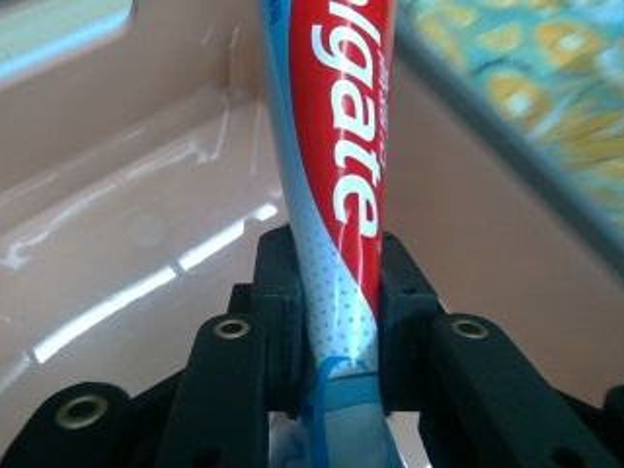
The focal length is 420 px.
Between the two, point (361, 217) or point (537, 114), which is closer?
point (361, 217)

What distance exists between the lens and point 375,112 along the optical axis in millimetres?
85

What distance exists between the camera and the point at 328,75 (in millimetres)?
81

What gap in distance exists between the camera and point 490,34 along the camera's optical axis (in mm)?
285

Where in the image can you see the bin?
(69, 225)

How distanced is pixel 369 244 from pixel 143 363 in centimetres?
14.5

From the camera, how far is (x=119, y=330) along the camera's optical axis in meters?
0.189

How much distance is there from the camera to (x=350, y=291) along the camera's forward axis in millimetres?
80

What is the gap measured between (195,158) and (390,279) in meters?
0.172

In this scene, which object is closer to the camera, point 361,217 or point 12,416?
point 361,217

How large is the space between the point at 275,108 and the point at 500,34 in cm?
26.1

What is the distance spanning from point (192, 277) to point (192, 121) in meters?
0.090

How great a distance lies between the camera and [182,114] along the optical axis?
0.764 feet

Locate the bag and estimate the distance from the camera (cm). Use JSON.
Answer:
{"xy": [576, 88], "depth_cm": 28.0}

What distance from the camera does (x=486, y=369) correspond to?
0.062 metres

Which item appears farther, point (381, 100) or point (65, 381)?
point (65, 381)

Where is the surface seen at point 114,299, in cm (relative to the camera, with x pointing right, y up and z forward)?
(-9.4, -3.1, 19.4)

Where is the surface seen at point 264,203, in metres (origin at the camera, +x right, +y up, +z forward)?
(-0.025, 0.016, 0.223)

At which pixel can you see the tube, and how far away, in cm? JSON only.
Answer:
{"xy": [340, 147], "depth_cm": 8.2}

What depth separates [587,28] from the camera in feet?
0.992
